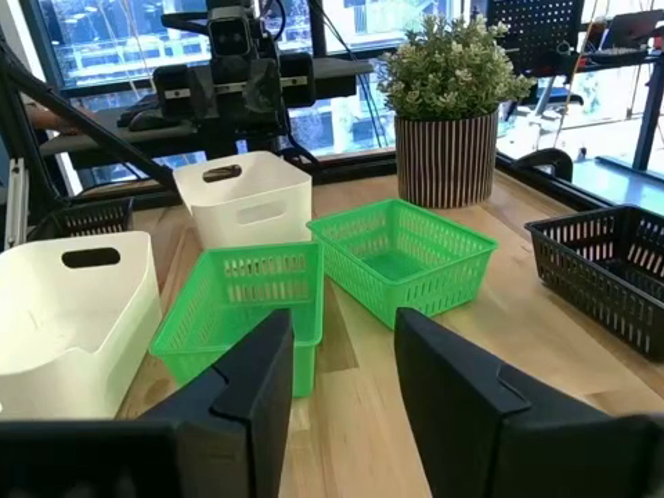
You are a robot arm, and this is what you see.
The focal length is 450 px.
In this photo, is the green basket @ (406, 260) on the left or the right side of the gripper?
Right
Determine whether the black slotted basket @ (646, 271) lies to the right or left of the gripper in image coordinates.
Right
